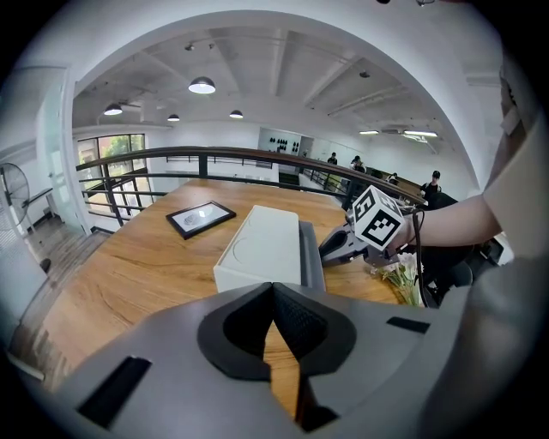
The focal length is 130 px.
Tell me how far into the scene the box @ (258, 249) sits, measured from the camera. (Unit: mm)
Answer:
about 241 mm
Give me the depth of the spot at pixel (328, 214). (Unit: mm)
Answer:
about 637 mm
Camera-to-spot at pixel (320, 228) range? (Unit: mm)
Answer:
about 500 mm
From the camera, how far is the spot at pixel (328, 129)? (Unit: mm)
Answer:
about 5030 mm
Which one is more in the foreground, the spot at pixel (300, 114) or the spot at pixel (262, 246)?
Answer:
the spot at pixel (262, 246)
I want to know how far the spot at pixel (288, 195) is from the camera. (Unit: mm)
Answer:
about 781 mm
